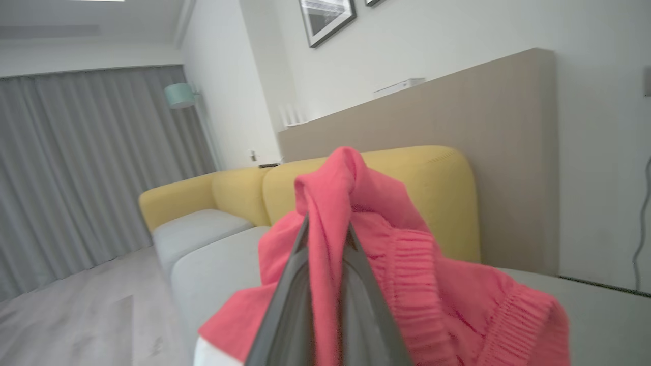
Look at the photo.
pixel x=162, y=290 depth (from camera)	1.7 meters
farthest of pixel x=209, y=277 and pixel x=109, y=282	pixel x=109, y=282
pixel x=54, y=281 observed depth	2.4 meters
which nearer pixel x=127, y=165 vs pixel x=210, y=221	pixel x=210, y=221
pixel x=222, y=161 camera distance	3.1 meters
